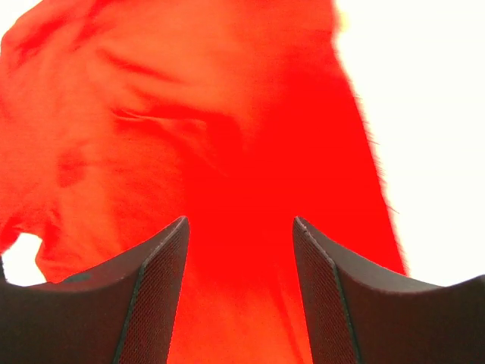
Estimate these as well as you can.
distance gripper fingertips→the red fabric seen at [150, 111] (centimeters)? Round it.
17
